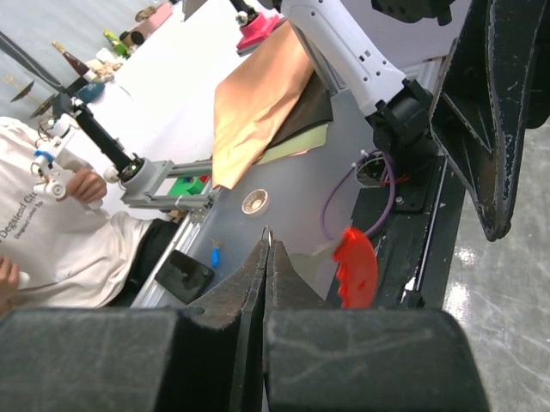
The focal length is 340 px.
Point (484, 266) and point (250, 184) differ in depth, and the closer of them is point (484, 266).
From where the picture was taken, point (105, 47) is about 2.32m away.
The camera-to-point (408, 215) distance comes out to 0.51m.
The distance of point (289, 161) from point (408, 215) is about 0.32m.
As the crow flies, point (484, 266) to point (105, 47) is 2.67m.
